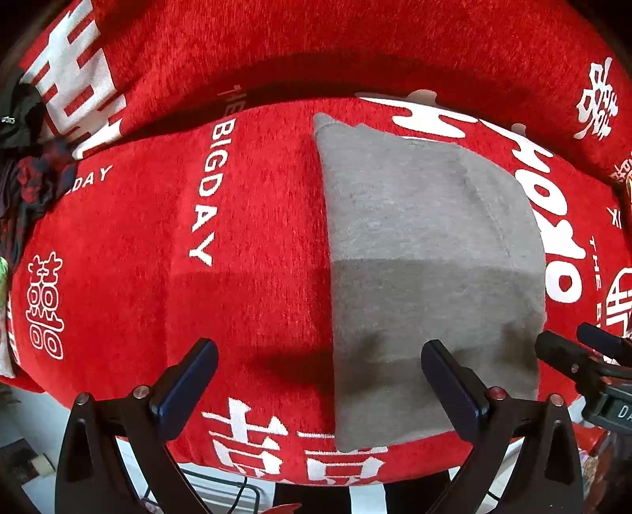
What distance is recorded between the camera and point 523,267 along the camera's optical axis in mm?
170

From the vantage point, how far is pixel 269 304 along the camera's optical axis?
21.9 cm

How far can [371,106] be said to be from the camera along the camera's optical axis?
10.47 inches

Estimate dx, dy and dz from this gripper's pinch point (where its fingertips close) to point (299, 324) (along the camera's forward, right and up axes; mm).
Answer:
(84, -16, -16)

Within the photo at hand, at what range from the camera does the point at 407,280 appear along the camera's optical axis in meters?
0.164

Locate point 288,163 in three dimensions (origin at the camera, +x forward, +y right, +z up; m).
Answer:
(0.247, -0.032, 0.111)

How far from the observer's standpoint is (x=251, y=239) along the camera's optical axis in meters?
0.232

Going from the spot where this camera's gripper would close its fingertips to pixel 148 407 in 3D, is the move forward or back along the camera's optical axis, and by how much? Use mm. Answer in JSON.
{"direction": "back", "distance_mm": 73}

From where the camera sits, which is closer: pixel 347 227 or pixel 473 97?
pixel 347 227

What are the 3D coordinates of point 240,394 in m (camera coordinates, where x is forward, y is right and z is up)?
(0.207, -0.075, -0.124)

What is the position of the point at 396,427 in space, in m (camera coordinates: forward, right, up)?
(0.156, 0.062, -0.126)

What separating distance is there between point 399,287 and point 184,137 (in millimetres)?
341

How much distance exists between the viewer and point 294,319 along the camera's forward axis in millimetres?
215

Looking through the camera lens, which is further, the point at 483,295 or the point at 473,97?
the point at 473,97

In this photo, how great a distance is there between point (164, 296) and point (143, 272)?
4.2 centimetres

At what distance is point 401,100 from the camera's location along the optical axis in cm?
27.3

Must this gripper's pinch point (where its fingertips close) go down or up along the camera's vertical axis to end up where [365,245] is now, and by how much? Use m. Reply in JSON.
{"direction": "up", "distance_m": 0.049}

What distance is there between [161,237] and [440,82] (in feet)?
1.339

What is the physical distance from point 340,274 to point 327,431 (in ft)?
0.509

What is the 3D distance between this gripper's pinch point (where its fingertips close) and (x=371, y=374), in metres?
0.064

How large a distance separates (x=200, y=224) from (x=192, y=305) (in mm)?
88

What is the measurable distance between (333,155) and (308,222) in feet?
0.228

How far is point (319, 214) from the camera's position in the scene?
0.231 m

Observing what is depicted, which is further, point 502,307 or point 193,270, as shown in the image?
point 193,270

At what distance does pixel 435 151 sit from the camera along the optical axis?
0.208 m
